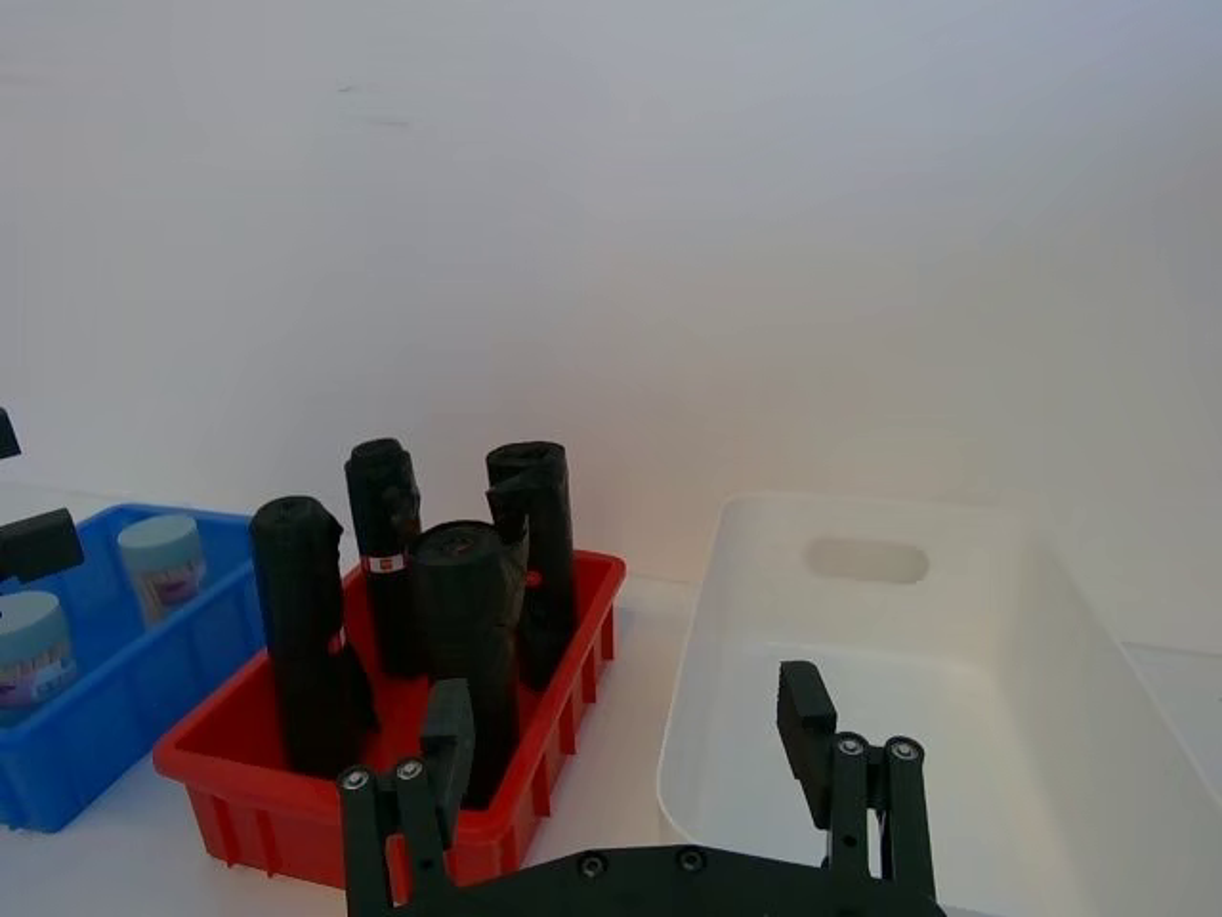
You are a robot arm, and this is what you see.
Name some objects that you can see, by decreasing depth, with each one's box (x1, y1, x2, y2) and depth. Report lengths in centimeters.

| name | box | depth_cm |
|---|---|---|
| small jar with lid | [116, 514, 206, 627] | 51.5 |
| black plastic bag roll | [346, 437, 426, 676] | 45.1 |
| black plastic bag roll | [487, 441, 577, 690] | 42.9 |
| blue plastic basket | [0, 504, 263, 831] | 42.4 |
| black plastic bag roll | [250, 497, 378, 779] | 39.5 |
| white plastic bin | [659, 495, 1222, 917] | 38.5 |
| red plastic basket | [153, 552, 626, 900] | 34.5 |
| black plastic bag roll | [412, 522, 527, 808] | 32.8 |

